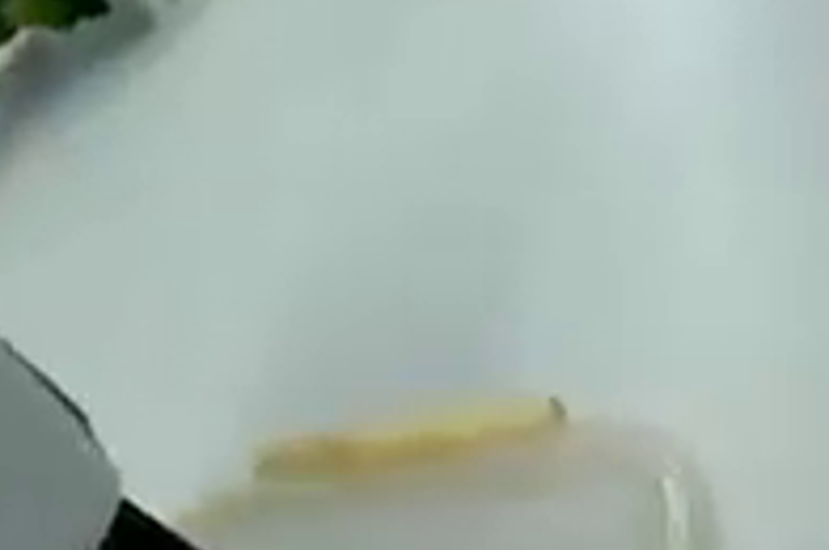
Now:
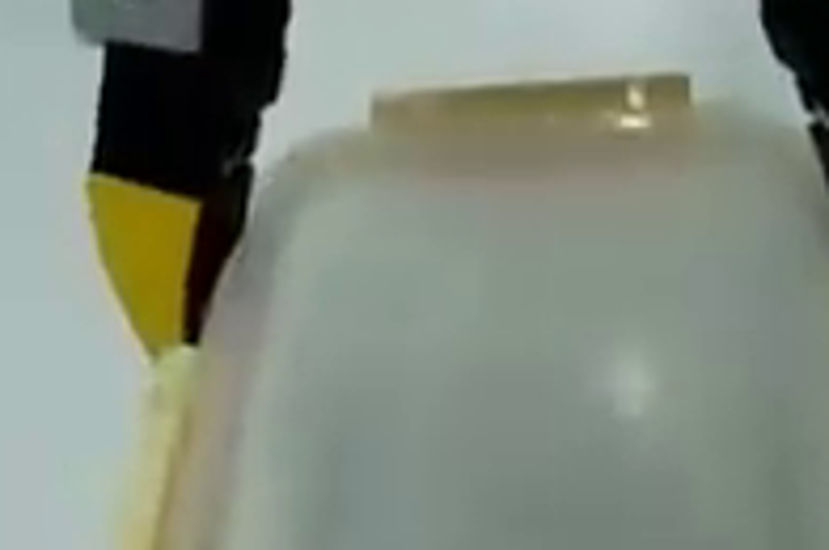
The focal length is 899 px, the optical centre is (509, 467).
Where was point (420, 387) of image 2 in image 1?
out of view
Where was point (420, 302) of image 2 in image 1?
out of view
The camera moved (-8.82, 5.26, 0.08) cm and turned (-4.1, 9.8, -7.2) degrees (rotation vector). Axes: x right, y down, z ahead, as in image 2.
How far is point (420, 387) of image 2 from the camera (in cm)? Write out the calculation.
In image 1: out of view, so can't triangulate
Estimated depth: about 16.1 cm
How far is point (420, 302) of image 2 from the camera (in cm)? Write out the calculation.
In image 1: out of view, so can't triangulate
Estimated depth: about 16.6 cm
